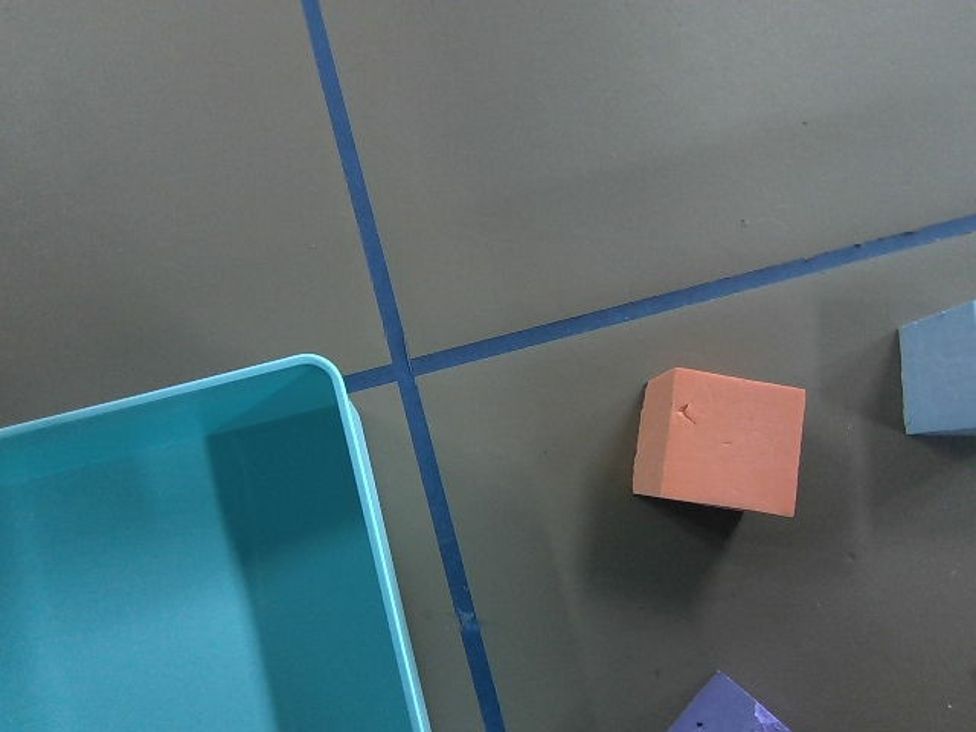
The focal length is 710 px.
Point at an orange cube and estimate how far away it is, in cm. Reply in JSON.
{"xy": [720, 435], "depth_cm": 32.9}
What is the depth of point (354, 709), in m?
0.358
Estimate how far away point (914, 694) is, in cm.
37.4
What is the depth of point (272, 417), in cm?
36.7
